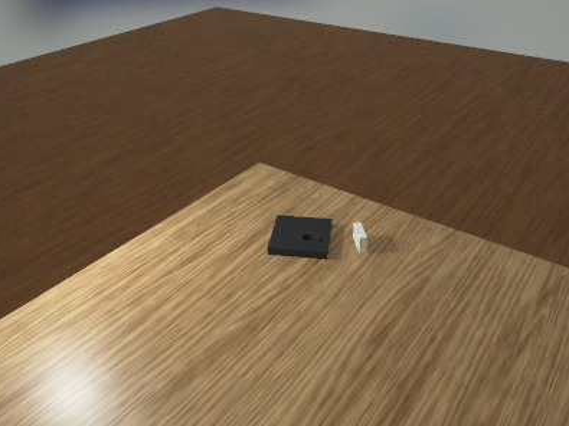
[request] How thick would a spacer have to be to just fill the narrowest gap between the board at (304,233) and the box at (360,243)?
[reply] 4.6 centimeters.
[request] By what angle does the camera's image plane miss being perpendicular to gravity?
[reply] 57 deg.
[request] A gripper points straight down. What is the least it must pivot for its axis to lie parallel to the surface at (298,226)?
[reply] 90 deg.
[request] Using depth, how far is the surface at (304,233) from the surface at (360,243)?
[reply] 11.7 centimeters.
